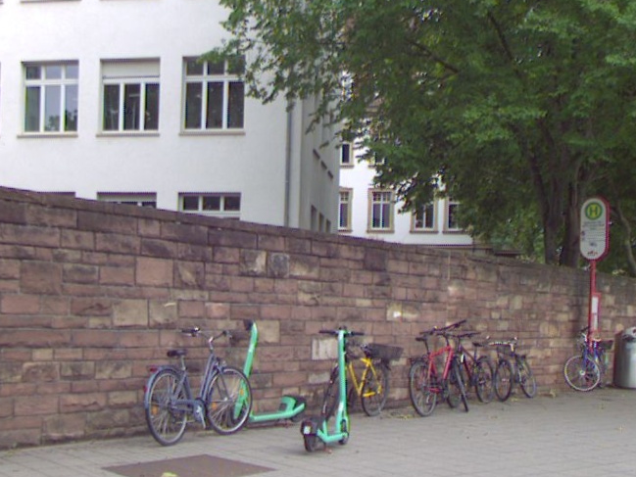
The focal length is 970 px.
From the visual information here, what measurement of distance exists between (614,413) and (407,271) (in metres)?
3.57

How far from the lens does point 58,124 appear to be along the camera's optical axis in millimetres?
26265

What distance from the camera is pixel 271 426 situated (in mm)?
10577

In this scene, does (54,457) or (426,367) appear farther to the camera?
(426,367)

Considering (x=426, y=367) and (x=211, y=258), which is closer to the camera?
(x=211, y=258)

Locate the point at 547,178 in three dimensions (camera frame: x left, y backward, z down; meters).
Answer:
(-5.40, -24.26, -1.32)

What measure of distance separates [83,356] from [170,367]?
83cm

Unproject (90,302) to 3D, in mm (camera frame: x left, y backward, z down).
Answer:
(2160, -9052, 581)

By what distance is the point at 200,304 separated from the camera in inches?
408

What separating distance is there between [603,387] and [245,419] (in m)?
10.6

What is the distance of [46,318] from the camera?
8662 millimetres

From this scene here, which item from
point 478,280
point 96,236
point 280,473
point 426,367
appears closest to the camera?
point 280,473

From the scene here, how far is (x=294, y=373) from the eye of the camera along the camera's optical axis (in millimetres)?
11679

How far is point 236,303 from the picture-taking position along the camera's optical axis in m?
10.9

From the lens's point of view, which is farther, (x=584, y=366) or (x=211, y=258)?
(x=584, y=366)

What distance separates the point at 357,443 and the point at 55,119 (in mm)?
21552

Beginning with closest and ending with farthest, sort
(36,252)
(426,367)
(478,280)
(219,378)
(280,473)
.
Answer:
(280,473)
(36,252)
(219,378)
(426,367)
(478,280)

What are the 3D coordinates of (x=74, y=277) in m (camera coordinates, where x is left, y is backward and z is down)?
(2.28, -8.93, 0.35)

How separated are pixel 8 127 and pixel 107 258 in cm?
1847

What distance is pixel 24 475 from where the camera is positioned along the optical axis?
711 cm

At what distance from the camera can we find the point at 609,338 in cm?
1944

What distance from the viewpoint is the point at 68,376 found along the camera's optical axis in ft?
28.9

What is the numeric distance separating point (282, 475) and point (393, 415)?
474 centimetres
